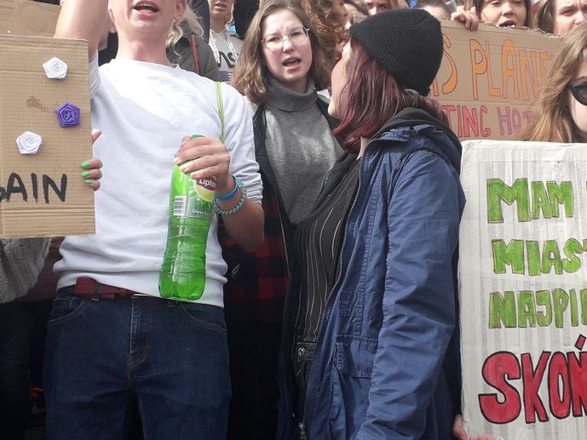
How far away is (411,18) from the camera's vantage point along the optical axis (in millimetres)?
2327

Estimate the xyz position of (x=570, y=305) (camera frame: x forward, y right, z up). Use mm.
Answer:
(2469, 698, -217)

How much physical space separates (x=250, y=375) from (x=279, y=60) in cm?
107

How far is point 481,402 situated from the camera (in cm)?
236

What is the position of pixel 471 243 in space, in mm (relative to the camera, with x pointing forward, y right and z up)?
(2408, 438, -58)

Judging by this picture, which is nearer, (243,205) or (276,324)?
(243,205)

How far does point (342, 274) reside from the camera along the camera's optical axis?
2.28 meters

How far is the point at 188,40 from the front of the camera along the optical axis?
3542 millimetres

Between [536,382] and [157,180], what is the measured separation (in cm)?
105

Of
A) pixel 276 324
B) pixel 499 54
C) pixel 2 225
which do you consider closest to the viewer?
pixel 2 225

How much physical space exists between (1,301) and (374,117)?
963 mm

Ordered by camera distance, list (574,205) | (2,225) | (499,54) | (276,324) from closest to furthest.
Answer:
(2,225)
(574,205)
(276,324)
(499,54)

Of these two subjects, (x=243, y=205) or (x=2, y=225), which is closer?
(x=2, y=225)

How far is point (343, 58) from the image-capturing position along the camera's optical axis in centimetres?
247

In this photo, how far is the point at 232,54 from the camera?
470 centimetres

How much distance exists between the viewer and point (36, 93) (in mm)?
2086

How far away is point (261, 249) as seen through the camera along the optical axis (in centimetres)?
308

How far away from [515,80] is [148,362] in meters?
2.29

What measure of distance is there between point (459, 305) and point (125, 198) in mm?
851

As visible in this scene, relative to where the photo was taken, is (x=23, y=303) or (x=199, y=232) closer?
(x=199, y=232)

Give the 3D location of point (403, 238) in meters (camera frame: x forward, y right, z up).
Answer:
(2.13, 0.24, -0.04)

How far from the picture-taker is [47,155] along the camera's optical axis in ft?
6.84

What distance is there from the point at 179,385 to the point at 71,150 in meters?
0.62
